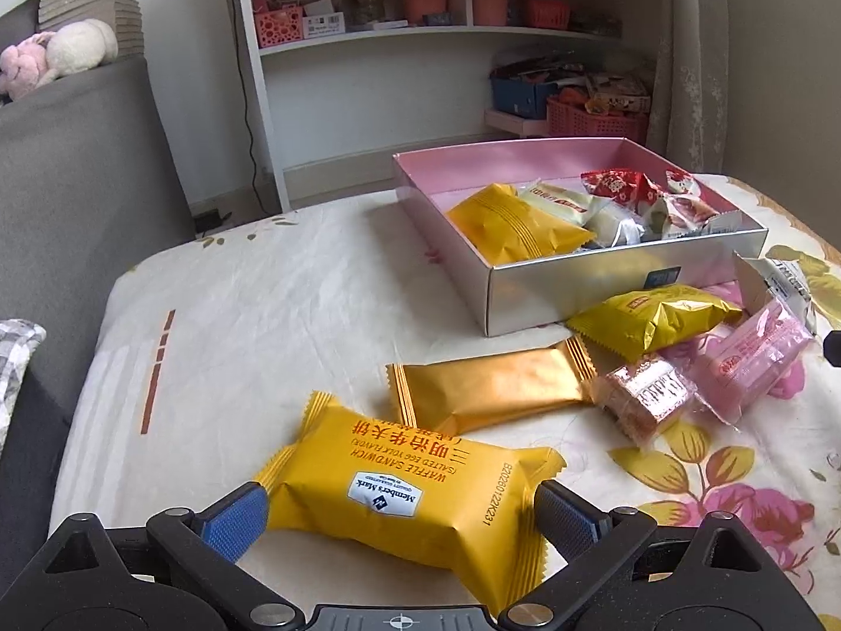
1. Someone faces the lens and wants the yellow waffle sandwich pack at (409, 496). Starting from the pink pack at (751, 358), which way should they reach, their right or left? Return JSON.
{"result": "right"}
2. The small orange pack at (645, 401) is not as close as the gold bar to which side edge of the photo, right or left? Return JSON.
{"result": "left"}
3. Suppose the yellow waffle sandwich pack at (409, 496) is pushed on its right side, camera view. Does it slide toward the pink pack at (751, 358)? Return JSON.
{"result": "no"}
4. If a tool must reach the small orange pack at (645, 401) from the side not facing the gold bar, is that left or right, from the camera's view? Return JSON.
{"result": "right"}
